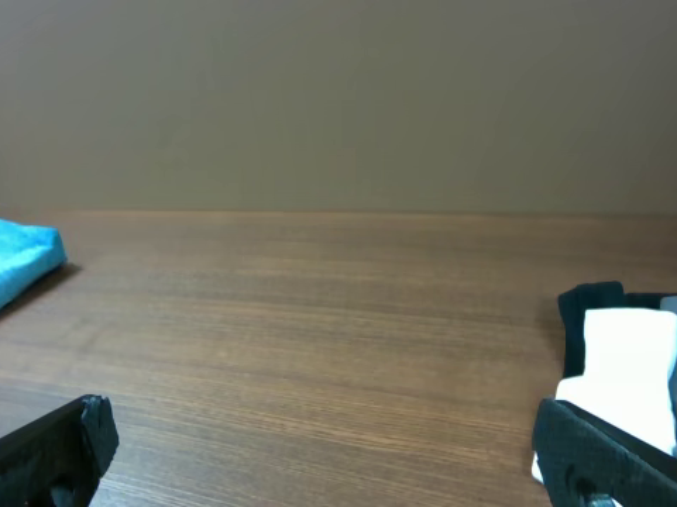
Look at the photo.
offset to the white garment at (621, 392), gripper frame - Right: 18.4 centimeters, down: 12.6 centimeters, forward: 15.0 centimeters
